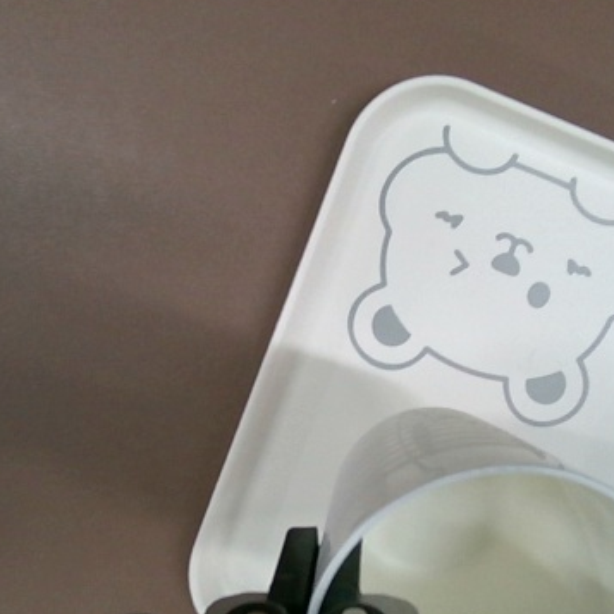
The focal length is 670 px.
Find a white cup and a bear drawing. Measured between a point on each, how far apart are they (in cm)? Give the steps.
White cup: at (530, 582), depth ≈ 19.0 cm
Bear drawing: at (496, 288), depth ≈ 24.6 cm
Difference in the image plane ≈ 8.9 cm
Depth difference = 24.6 − 19.0 = 5.6 cm
Distance = √(difference in the image plane² + depth difference²) = √(8.9² + 5.6²) = 10.5 cm
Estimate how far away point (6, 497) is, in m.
0.251
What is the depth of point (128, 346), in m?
0.247
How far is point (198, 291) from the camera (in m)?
0.246
